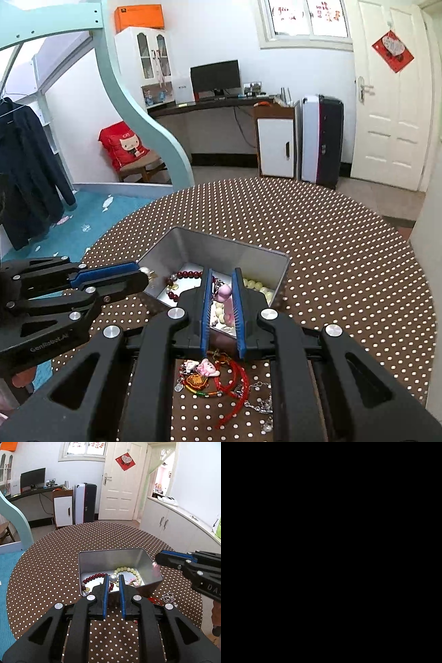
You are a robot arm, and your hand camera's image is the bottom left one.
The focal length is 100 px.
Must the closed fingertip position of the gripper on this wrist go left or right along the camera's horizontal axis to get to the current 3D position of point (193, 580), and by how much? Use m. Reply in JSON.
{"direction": "right", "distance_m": 0.076}

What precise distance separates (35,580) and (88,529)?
0.912 feet

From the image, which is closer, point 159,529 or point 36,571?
point 36,571

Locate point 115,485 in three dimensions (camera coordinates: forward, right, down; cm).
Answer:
(176.1, 9.9, -131.7)

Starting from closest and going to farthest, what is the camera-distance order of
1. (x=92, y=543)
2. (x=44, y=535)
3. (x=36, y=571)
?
1. (x=36, y=571)
2. (x=92, y=543)
3. (x=44, y=535)

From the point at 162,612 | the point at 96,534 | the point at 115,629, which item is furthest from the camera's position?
the point at 96,534

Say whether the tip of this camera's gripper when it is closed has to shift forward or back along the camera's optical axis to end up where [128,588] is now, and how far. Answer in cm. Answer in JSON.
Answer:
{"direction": "back", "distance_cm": 3.7}

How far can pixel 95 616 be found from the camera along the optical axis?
0.064 meters

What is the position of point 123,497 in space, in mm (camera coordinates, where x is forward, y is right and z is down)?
(1986, 279, -1161)

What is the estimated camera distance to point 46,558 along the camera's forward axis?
25.5 cm

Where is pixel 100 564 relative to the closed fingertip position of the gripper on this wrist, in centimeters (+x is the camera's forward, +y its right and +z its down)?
(9.9, -2.6, -0.8)

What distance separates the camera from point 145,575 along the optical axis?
22.3 cm

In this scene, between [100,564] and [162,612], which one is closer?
[162,612]

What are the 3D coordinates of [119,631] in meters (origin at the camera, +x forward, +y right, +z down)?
(0.147, 0.016, 0.140)

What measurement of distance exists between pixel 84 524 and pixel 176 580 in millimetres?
401

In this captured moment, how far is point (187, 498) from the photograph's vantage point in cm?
98.9

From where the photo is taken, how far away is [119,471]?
1.562 meters

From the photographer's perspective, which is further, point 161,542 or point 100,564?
point 161,542

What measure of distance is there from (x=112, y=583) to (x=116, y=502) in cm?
211.7

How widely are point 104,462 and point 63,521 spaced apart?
54.56 inches

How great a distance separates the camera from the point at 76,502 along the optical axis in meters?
1.436

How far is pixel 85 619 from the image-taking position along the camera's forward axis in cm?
5.5

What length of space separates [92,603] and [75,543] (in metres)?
0.277

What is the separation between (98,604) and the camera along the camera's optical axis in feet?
0.241

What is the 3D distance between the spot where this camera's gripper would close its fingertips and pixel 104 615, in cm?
6.7

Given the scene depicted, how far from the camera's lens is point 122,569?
9.96 inches

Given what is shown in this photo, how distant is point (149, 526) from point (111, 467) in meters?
1.382
